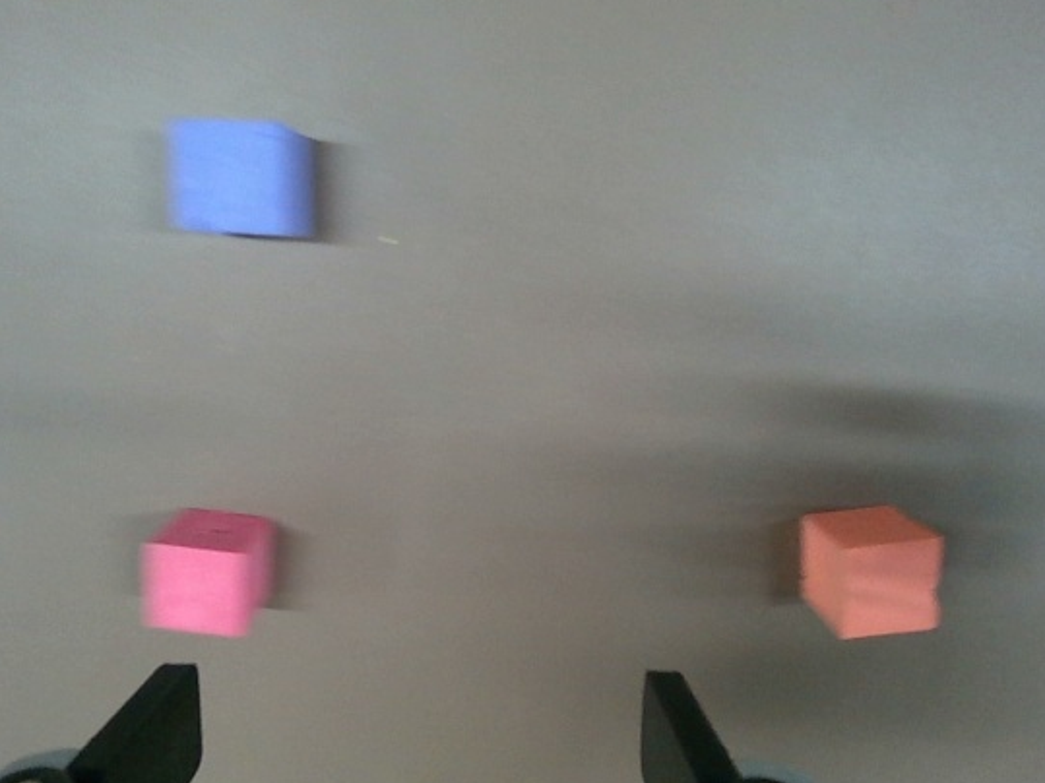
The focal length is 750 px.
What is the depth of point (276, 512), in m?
0.519
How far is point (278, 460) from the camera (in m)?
0.508
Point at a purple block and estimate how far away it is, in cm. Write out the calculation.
Location: (241, 177)
Edge pixels: (243, 121), (243, 235)
Size in the image = 235 − 121 = 114 px
Actual size ≈ 6.0 cm
Distance from the camera = focal length × actual size ÷ size in the image = 750 × 6.0 ÷ 114 = 39.5 cm
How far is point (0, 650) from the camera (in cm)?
55.2
